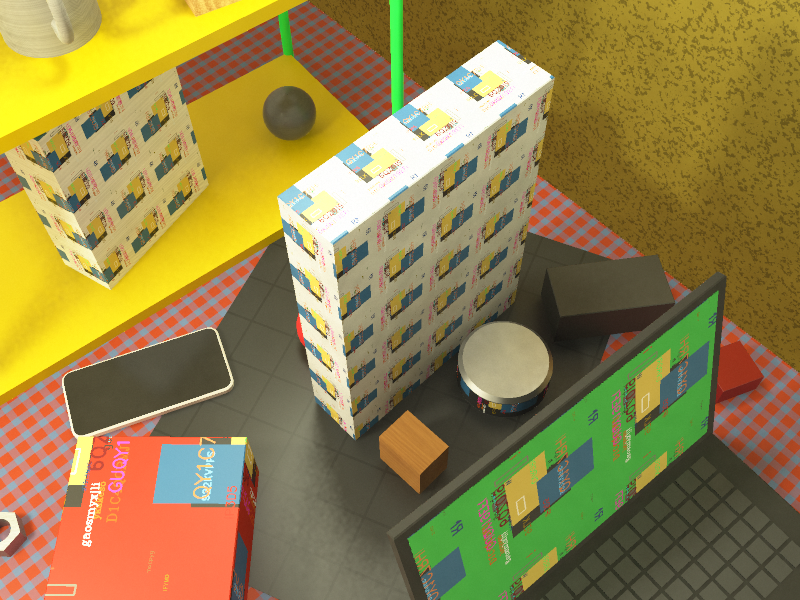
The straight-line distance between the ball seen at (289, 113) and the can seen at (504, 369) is 0.352 m.
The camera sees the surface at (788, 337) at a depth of 1.159 m.
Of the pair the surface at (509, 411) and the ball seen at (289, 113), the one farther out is the ball seen at (289, 113).
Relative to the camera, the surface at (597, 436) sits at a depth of 0.675 m.
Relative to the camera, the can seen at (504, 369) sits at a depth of 0.818 m.
